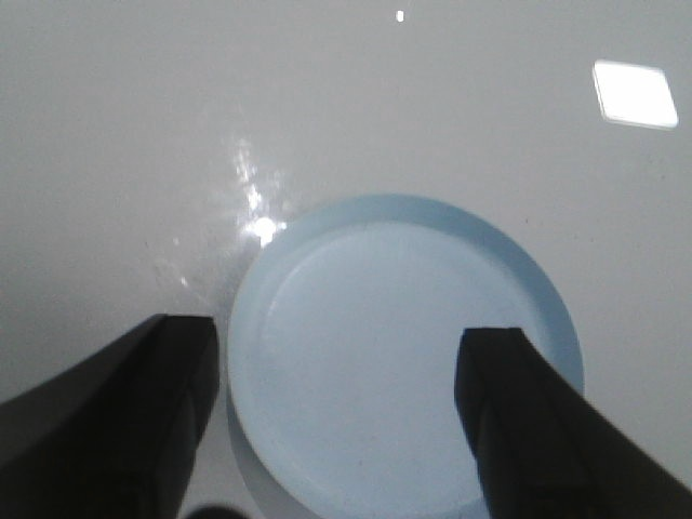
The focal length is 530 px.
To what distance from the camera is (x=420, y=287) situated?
30.8 cm

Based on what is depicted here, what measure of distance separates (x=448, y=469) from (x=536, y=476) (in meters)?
0.210

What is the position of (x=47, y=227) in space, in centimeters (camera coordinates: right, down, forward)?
(-16.6, -0.4, 29.6)

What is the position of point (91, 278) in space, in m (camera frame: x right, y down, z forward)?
(-0.136, 0.023, 0.285)

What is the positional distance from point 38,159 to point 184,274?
0.116 metres

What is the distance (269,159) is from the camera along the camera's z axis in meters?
0.338

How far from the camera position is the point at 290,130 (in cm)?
35.2

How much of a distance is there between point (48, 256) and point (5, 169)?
0.216ft

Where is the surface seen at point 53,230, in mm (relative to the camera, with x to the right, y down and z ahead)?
(-162, -3, 295)

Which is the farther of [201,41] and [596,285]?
[201,41]

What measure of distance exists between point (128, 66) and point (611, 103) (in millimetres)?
350

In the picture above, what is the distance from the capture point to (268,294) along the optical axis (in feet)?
0.962

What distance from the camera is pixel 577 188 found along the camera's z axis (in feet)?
1.179

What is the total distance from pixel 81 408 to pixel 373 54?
1.194ft

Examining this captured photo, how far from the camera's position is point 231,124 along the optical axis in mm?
348

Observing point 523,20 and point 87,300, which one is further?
point 523,20

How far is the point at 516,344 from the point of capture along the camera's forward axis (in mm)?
103

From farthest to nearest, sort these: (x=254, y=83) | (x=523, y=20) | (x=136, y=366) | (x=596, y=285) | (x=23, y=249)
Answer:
(x=523, y=20) → (x=254, y=83) → (x=596, y=285) → (x=23, y=249) → (x=136, y=366)

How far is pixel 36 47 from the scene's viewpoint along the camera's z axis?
358 millimetres

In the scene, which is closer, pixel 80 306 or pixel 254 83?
pixel 80 306

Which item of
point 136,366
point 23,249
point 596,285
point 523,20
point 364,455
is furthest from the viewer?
point 523,20

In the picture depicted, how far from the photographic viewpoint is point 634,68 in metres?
0.426

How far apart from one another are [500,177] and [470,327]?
0.108 metres
